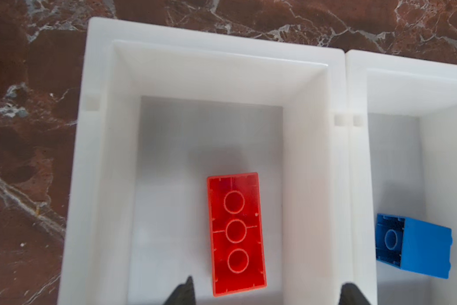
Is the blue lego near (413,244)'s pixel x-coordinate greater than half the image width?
yes
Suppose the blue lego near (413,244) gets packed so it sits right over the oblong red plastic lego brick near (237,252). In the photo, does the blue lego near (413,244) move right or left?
left
